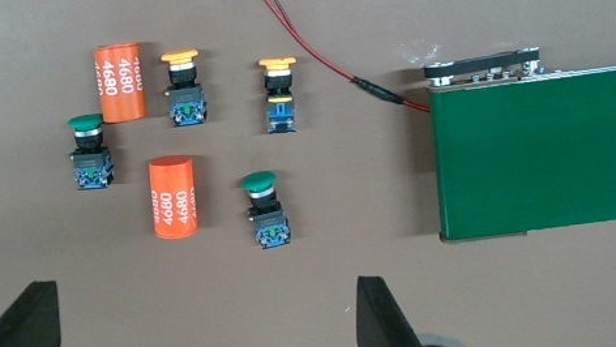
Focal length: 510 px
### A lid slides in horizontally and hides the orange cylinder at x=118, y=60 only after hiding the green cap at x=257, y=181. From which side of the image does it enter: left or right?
right

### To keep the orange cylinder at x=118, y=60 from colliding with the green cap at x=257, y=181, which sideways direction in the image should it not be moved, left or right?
right

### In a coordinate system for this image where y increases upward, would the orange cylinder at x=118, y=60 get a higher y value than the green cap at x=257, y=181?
yes

